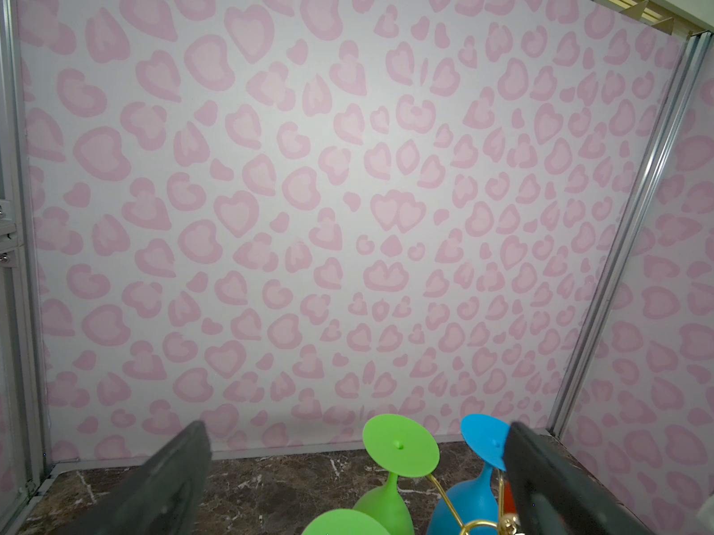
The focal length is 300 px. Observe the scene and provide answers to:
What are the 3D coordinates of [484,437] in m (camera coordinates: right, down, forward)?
(0.138, 0.172, 0.325)

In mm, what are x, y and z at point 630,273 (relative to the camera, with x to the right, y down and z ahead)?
(680, 15, 753)

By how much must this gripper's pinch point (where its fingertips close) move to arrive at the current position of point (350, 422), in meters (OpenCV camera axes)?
(-0.015, 0.287, 0.601)

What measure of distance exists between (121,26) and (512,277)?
0.838m

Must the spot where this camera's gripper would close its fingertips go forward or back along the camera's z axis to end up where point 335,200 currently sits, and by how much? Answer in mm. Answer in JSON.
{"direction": "forward", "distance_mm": 471}

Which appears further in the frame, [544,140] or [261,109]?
[544,140]

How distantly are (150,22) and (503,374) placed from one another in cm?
97.3

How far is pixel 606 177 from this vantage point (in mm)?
716

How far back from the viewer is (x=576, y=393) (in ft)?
2.771

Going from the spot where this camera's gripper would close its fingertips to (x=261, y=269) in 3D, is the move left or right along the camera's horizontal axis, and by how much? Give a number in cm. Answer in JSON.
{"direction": "left", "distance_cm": 17.7}

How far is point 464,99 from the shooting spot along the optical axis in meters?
0.588

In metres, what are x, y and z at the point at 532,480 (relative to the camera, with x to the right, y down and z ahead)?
(0.047, 0.054, 0.081)

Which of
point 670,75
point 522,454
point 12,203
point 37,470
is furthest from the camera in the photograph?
point 670,75

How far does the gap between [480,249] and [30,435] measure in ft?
2.940

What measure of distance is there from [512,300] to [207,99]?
74.6 cm

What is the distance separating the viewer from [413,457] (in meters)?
0.284

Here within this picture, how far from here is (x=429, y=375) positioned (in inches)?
28.55

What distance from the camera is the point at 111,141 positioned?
0.446 metres

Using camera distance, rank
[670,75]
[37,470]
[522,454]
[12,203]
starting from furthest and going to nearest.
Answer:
[670,75] > [37,470] > [12,203] > [522,454]

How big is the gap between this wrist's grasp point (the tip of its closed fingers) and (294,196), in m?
0.494

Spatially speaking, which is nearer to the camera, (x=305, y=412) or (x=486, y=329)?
(x=305, y=412)

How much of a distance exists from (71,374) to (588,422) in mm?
1177

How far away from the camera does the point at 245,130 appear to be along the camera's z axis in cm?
49.5

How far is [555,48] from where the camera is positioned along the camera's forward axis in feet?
1.997

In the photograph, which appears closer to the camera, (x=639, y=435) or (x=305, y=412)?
(x=305, y=412)

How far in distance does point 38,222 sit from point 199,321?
267 mm

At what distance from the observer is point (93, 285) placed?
1.592 feet
